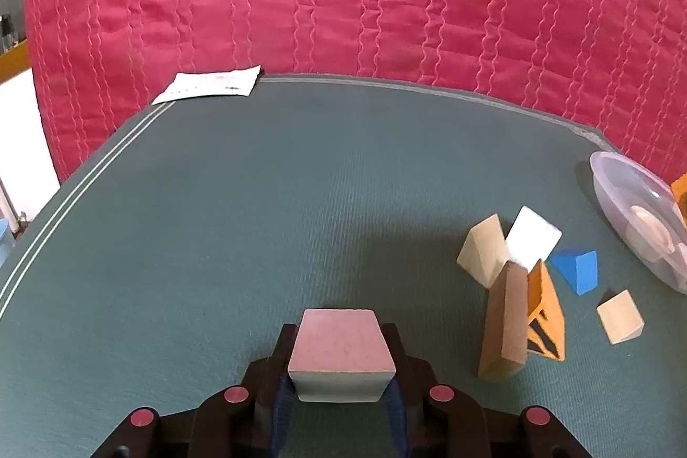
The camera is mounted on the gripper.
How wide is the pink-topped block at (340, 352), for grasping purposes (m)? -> roughly 0.030 m
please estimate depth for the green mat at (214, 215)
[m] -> About 0.209 m from the camera.
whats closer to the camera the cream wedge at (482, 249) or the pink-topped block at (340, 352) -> The pink-topped block is closer.
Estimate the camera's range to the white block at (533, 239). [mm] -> Its depth is about 172 mm.
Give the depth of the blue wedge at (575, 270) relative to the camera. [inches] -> Roughly 6.9 in from the viewpoint.
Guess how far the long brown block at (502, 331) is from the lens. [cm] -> Looks like 13.1 cm.
